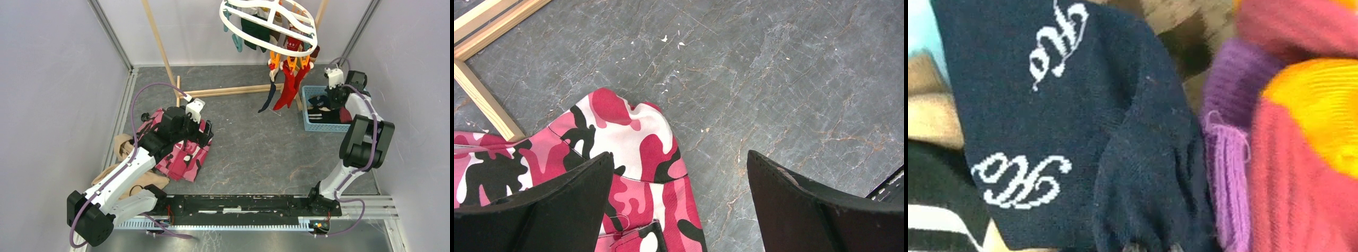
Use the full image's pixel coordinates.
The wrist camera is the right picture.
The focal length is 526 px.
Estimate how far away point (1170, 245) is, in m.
0.14
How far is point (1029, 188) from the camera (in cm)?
16.3
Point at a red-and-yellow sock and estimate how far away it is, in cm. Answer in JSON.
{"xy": [1353, 181], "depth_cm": 19.0}
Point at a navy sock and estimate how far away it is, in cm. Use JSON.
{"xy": [1063, 120], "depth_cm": 16.7}
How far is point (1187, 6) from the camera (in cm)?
20.0
